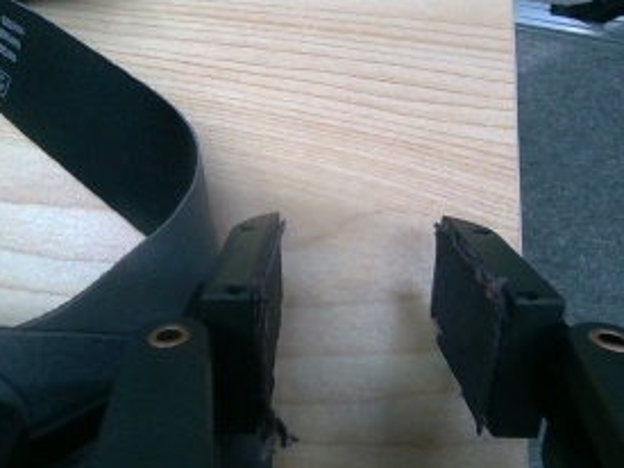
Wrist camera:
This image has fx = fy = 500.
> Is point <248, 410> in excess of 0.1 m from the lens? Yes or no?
no
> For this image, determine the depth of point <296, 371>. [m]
It's about 0.105 m away.
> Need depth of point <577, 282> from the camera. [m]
0.793 m from the camera.
